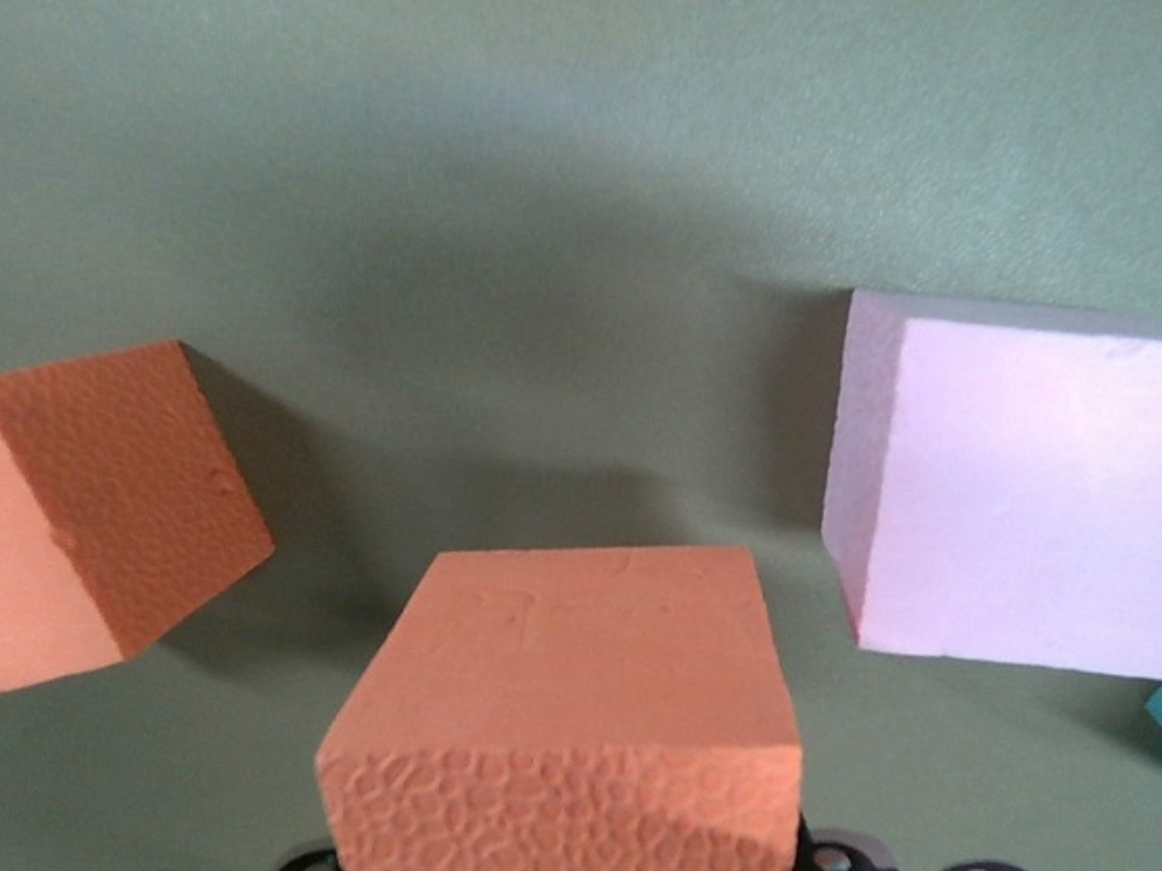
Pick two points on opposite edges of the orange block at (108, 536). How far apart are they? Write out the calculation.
Physical size ≈ 6.2 cm
Endpoints: (72, 360), (132, 654)
Size in the image = √((132 − 72)² + (654 − 360)²) = 300 px
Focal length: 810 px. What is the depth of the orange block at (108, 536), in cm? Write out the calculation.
Depth = focal length × physical size ÷ size in the image = 810 × 6.2 ÷ 300 = 16.7 cm
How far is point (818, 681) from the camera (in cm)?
21.3
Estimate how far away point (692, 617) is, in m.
0.126
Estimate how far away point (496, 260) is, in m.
0.186
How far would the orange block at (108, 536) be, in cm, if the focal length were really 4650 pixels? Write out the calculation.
Depth = focal length × physical size ÷ size in the image = 4650 × 6.2 ÷ 300 = 96.1 cm
